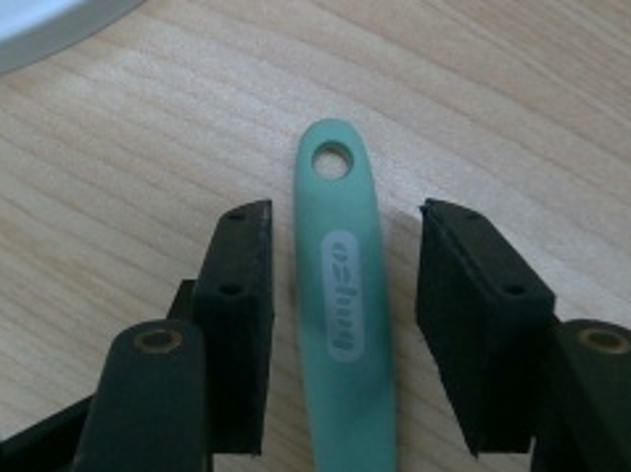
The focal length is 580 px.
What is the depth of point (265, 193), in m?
0.119
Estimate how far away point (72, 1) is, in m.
0.113
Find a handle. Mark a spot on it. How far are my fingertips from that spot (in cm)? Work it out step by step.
Where the fingertips would meet: at (345, 243), depth ~ 11.2 cm
Handle: at (347, 291), depth ~ 11.0 cm
Ahead = object depth - fingertip depth = 11.0 - 11.2 = -0.2 cm
Right of the fingertips ~ 0.0 cm
Down from the fingertips ~ 0.9 cm
Total distance = sqrt(ahead**2 + right**2 + down**2) = sqrt((-0.2)**2 + 0.0**2 + 0.9**2) = 0.9 cm
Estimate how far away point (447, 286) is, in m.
0.083
